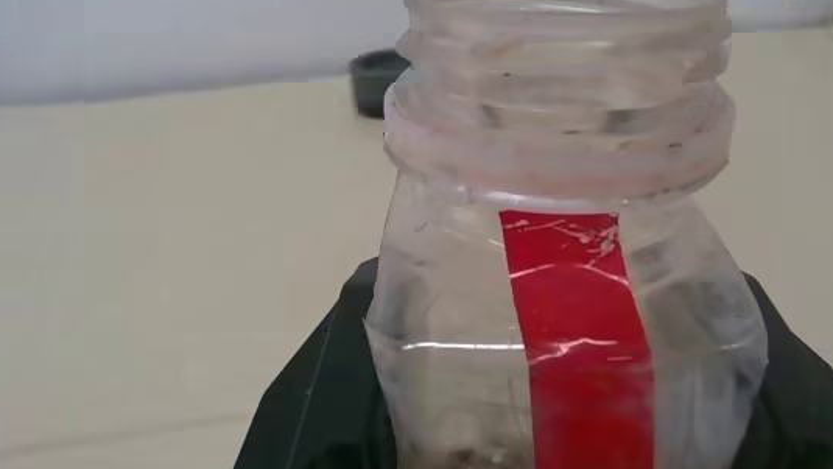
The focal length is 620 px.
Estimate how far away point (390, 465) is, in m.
0.064
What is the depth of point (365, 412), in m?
0.062
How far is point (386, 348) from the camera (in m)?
0.064
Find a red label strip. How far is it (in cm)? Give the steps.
Pixel: (576, 379)
Edges: (531, 400), (653, 387)
Size in pixels = √((653 − 531)² + (400 − 387)²) = 123 px
Actual size ≈ 1.2 cm
Depth = focal length × actual size ÷ size in pixels = 620 × 1.2 ÷ 123 = 6.0 cm
